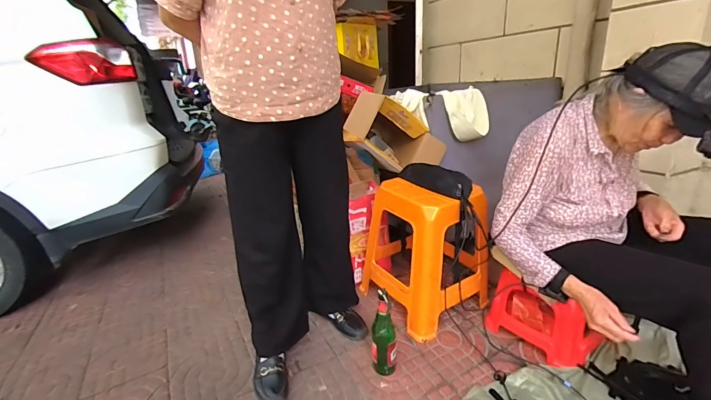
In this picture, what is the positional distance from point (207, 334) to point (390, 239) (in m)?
0.764

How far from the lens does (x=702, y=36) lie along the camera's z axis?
1.145 meters

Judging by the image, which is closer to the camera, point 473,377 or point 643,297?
point 643,297

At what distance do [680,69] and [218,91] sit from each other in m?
0.981

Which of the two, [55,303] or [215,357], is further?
[55,303]

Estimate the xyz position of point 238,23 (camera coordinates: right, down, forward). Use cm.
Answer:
(-25.2, -37.9, 74.0)

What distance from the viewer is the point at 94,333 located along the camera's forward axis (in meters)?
1.322

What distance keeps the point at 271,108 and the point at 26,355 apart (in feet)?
4.229

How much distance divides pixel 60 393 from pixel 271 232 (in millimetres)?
806

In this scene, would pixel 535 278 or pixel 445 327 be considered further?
pixel 445 327

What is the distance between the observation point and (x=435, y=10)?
86.25 inches

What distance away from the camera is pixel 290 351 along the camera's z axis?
115.3cm

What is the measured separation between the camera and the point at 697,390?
0.800m

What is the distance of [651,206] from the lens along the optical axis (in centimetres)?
96.4

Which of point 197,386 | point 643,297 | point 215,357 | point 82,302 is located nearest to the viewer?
point 643,297

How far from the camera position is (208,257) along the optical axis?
1.921 m

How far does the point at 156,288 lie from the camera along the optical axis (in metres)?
1.598

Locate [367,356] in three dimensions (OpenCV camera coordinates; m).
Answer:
(0.036, 0.498, 1.137)

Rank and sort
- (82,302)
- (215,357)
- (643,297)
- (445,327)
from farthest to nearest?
(82,302) > (445,327) > (215,357) > (643,297)

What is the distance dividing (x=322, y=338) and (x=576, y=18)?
5.411ft

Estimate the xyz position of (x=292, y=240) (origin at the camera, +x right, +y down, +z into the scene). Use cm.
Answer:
(-18.6, 11.9, 102.2)

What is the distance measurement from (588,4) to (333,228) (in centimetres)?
139.7

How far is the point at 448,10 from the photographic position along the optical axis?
2.130 metres
